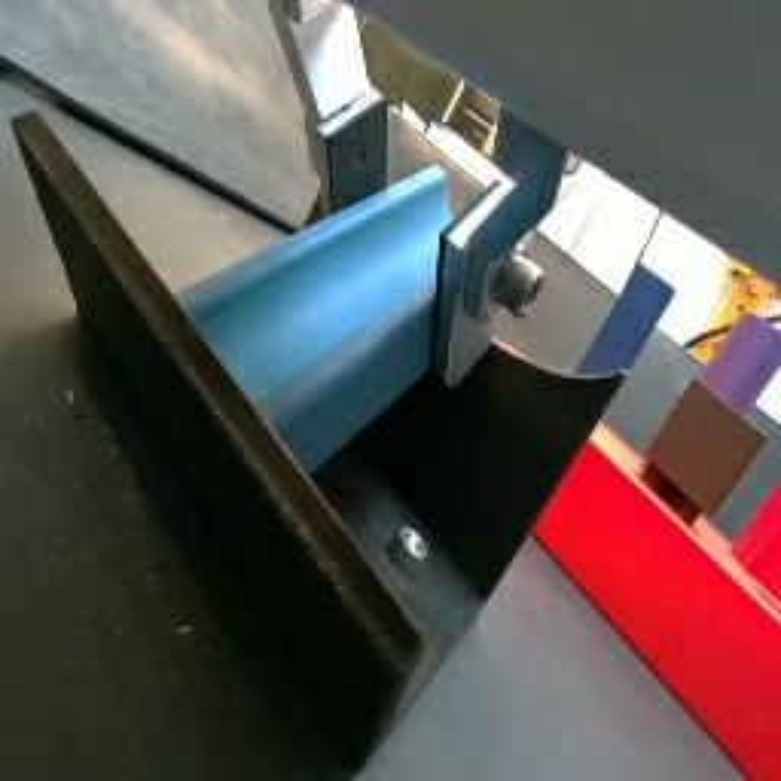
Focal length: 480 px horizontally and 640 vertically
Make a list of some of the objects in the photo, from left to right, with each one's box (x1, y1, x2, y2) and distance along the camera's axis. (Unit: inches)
red block: [534, 427, 781, 781]; 8.9 in
brown block: [647, 381, 766, 516]; 9.7 in
purple cylinder: [699, 311, 781, 415]; 11.5 in
red block: [732, 485, 781, 601]; 11.5 in

